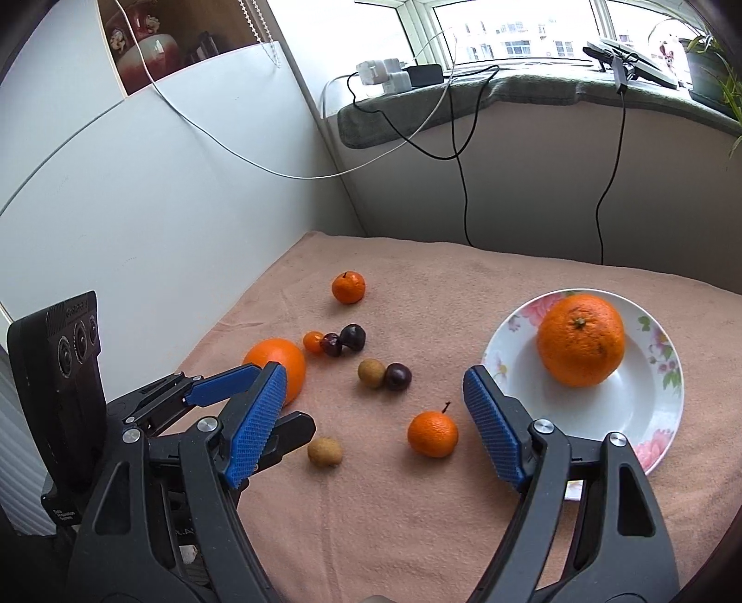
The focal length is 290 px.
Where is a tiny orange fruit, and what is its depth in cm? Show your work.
Location: (348, 285)
Endpoints: (336, 298), (362, 276)
Span in pixels = sqrt((362 - 336)^2 + (298 - 276)^2) = 34 px
Actual span: about 4.1 cm
Distance = focal length * actual span / span in pixels = 290 * 4.1 / 34 = 35.0 cm
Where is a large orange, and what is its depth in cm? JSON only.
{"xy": [580, 340], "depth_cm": 15.3}
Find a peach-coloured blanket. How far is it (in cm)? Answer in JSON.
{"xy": [403, 526], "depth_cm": 15.2}
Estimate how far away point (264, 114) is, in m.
0.398
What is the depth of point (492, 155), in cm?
36.3
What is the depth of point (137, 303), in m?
0.292
